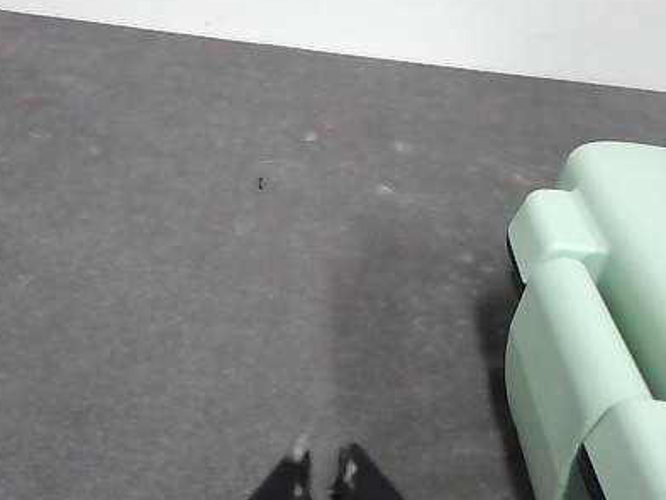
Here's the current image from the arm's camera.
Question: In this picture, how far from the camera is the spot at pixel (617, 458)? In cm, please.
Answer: 20.3 centimetres

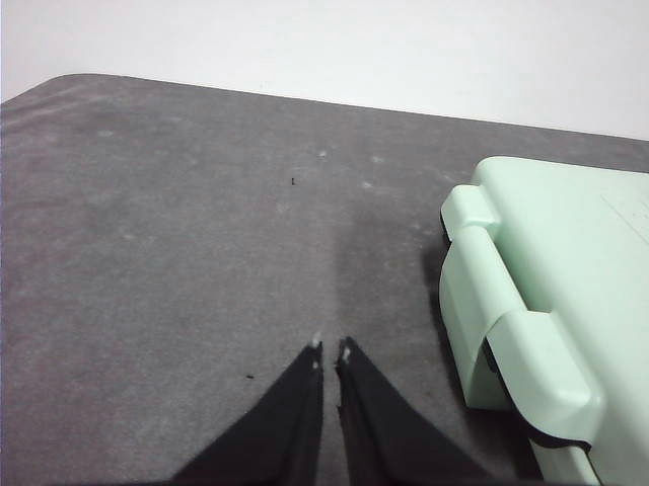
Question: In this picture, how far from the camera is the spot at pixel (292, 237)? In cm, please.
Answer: 37.9 centimetres

